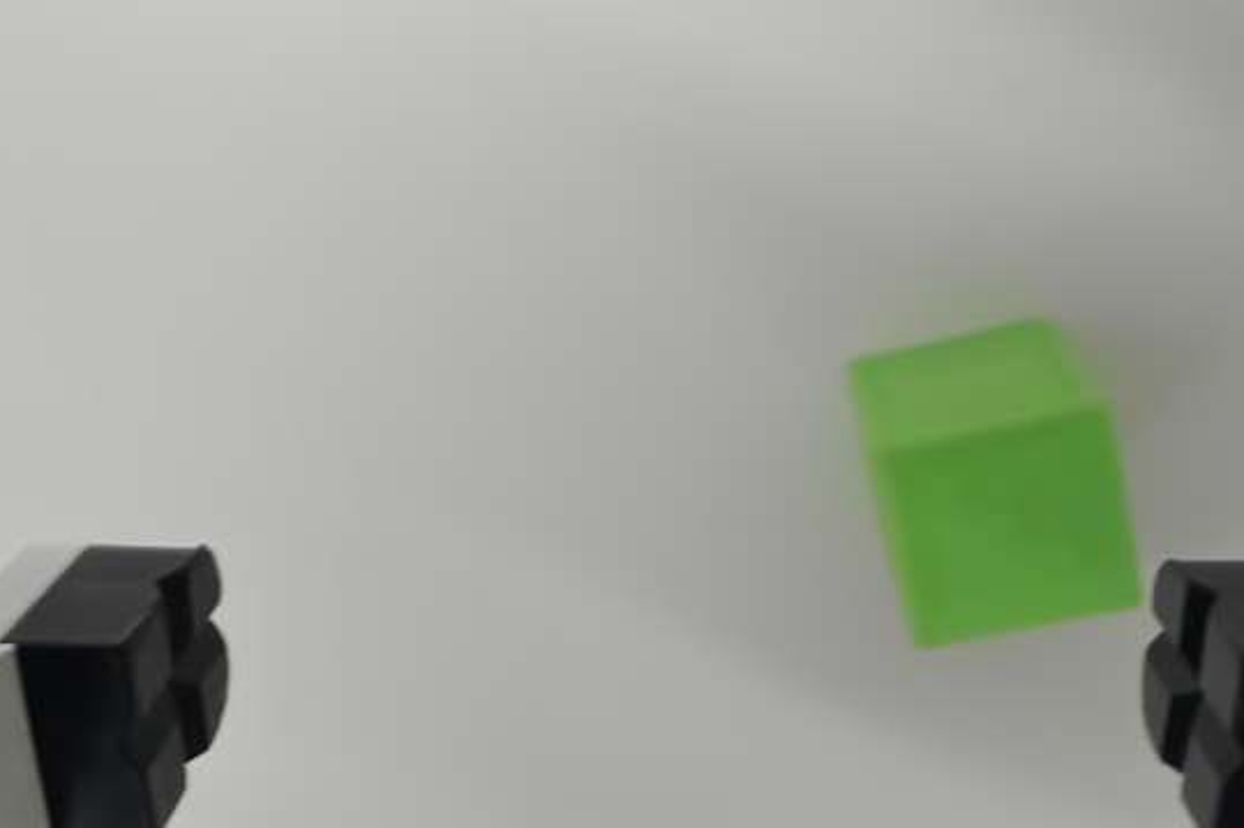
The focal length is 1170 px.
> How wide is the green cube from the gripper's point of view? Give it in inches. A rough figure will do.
Approx. 2 inches
